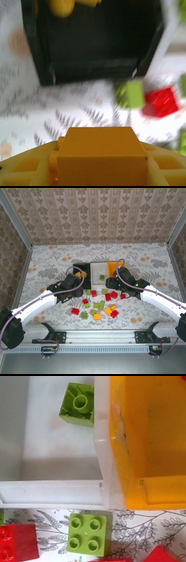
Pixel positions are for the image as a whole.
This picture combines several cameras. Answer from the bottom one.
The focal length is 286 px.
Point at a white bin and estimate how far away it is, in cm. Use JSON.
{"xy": [40, 493], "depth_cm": 22.7}
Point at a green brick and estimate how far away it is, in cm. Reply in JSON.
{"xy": [87, 532], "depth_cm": 22.8}
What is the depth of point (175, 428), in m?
0.231
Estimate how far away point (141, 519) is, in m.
0.233
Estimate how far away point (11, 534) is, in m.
0.233
